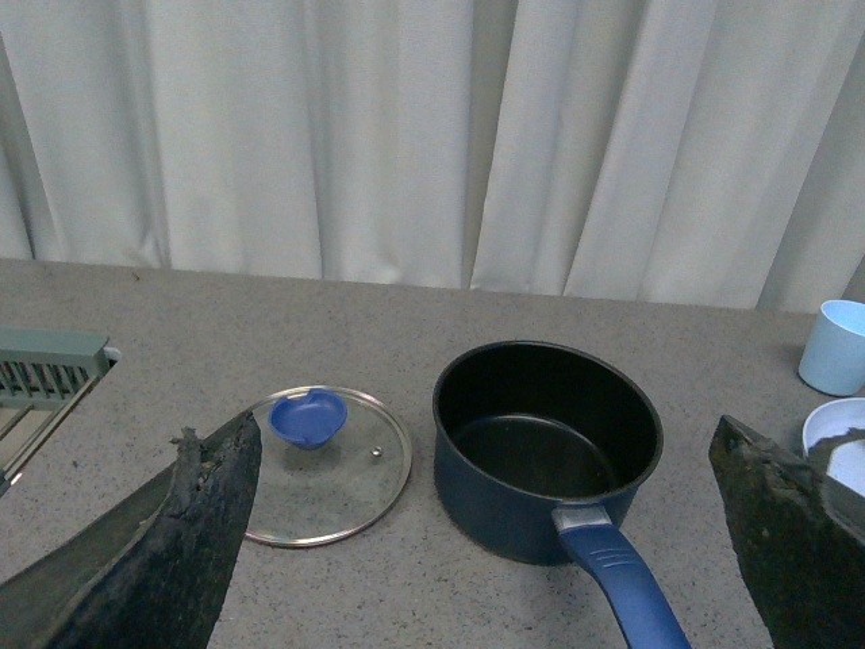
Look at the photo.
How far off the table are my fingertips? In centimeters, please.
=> 27.9 cm
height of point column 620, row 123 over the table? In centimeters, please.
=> 22.8 cm
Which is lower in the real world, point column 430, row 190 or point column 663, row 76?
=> Point column 430, row 190
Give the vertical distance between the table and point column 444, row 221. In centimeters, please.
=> 9.7 cm
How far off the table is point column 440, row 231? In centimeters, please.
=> 8.3 cm
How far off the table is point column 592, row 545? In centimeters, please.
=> 8.5 cm
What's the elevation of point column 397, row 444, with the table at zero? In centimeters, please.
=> 0.0 cm
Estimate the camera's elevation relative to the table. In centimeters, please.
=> 35.1 cm
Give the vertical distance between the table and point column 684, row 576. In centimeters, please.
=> 0.0 cm
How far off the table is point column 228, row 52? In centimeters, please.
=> 27.0 cm
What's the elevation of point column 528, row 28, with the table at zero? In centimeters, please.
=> 31.1 cm
